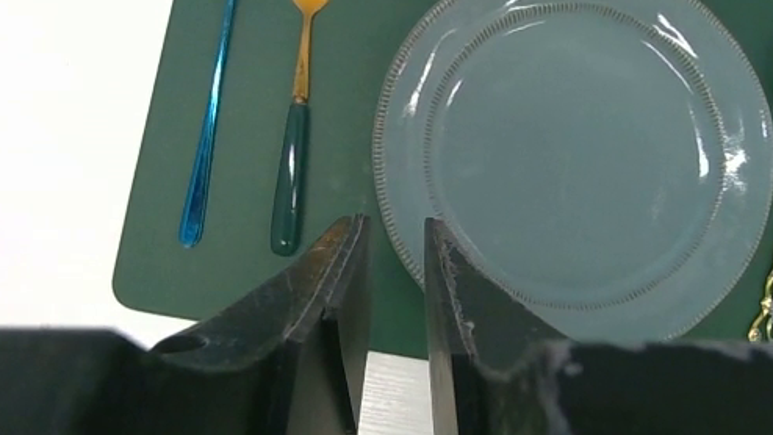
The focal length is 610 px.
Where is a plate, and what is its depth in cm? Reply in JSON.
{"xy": [579, 146], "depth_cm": 34.3}
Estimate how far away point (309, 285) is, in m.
0.096
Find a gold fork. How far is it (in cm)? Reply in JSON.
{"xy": [301, 77], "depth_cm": 33.7}
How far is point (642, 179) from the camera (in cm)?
34.3
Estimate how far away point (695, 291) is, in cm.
33.0
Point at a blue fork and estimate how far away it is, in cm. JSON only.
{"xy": [222, 44], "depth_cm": 33.7}
